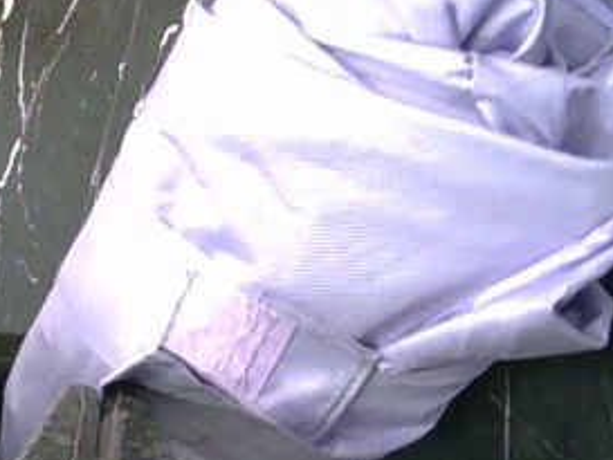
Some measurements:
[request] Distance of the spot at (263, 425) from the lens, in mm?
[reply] 152 millimeters or so.
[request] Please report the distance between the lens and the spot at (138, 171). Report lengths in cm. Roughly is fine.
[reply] Around 15 centimeters.
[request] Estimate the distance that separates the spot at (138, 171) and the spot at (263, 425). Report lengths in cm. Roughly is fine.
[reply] About 4 centimeters apart.
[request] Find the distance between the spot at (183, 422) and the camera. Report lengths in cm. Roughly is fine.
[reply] The spot at (183, 422) sits about 16 centimeters away.
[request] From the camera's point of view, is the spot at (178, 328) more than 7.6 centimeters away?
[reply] yes
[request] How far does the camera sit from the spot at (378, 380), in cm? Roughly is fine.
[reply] Maybe 14 centimeters.
